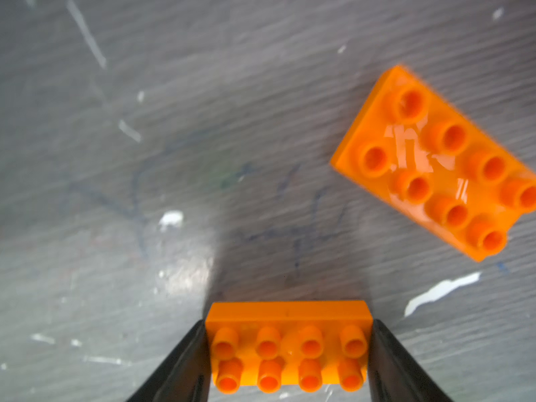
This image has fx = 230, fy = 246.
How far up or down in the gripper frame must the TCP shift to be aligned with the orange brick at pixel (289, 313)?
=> 1.5 centimetres up
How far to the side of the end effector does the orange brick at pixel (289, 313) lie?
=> 0.3 centimetres to the left
